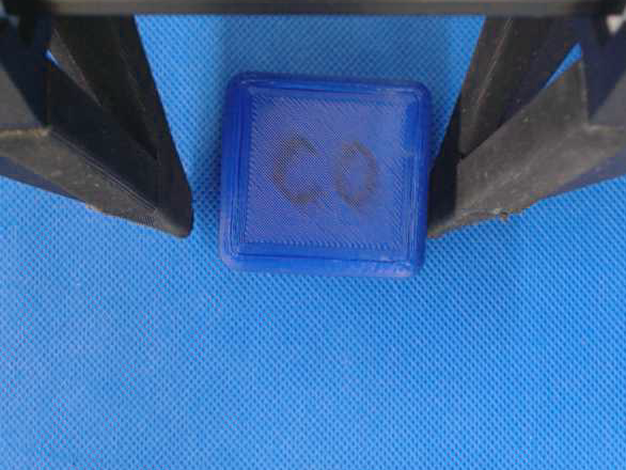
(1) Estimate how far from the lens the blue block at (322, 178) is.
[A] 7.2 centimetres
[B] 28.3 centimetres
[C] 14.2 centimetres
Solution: C
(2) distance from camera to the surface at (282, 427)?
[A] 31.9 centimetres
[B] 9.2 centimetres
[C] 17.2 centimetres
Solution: C
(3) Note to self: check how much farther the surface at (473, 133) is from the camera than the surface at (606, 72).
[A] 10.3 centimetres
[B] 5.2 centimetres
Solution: B
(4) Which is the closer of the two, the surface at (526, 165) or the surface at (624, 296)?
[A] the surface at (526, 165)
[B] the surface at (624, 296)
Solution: A
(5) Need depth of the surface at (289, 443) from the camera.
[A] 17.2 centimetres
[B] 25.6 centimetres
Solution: A
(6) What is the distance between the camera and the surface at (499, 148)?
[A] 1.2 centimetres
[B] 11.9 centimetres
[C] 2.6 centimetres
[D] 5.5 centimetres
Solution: B
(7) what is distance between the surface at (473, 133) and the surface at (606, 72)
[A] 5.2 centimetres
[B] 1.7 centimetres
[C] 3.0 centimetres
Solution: A
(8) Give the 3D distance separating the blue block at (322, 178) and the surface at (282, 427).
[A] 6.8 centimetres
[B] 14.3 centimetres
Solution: A
